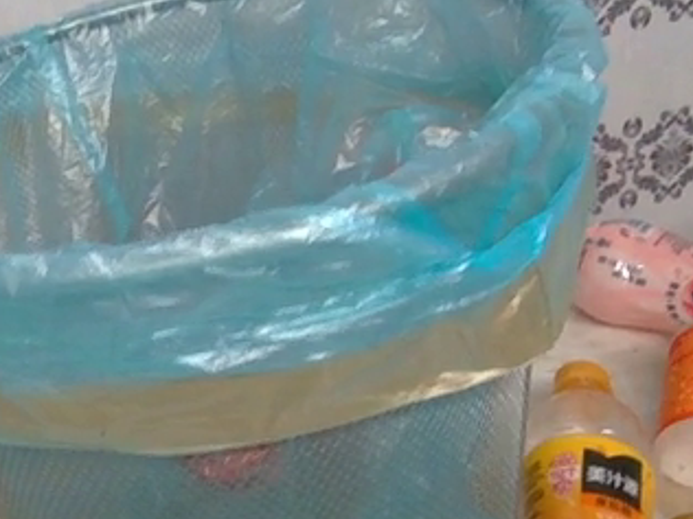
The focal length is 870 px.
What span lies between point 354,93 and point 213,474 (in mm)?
178

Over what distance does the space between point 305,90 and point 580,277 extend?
0.949 feet

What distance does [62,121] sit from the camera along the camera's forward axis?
383 millimetres

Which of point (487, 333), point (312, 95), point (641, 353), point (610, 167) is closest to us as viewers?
point (487, 333)

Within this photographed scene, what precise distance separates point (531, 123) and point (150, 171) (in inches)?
9.05

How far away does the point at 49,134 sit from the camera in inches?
14.88

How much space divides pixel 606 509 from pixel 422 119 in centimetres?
19.9

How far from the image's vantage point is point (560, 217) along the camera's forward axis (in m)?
0.232

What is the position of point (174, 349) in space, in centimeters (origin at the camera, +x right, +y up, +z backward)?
(-4.0, -2.1, -19.5)

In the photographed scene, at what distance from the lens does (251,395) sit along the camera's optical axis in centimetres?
20.9

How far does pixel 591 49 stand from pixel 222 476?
0.156 m

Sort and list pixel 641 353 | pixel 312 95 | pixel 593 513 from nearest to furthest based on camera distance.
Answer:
pixel 312 95, pixel 593 513, pixel 641 353

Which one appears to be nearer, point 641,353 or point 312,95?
point 312,95

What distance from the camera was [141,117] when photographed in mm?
406

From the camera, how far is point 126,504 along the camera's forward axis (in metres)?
0.255

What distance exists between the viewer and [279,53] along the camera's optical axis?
1.305 ft

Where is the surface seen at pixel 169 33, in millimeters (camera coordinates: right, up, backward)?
(-84, 107, -409)

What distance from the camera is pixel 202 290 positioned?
189 millimetres

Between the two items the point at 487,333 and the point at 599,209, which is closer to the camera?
the point at 487,333

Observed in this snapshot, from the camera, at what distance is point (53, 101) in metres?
0.382

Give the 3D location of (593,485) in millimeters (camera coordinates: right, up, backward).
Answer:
(112, -105, -416)

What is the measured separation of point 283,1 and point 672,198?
1.317 feet
